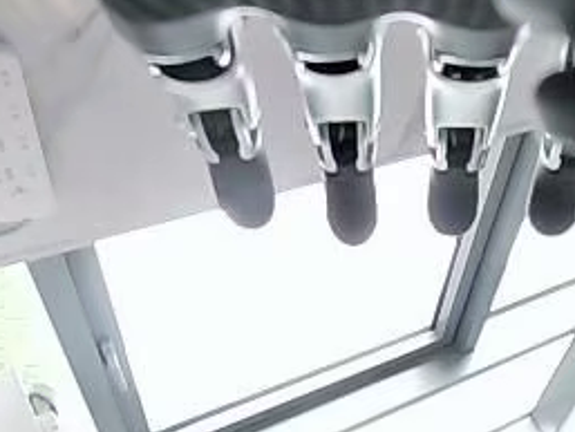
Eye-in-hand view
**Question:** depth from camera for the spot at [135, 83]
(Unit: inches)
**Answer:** 37.1

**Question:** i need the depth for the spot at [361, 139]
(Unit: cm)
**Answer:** 17.3

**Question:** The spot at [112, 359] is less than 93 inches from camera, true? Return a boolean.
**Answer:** True

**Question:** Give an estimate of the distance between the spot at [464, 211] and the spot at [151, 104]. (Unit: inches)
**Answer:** 32.0

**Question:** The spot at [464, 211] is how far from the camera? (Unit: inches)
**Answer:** 7.5

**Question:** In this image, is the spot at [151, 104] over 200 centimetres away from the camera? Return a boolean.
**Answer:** False

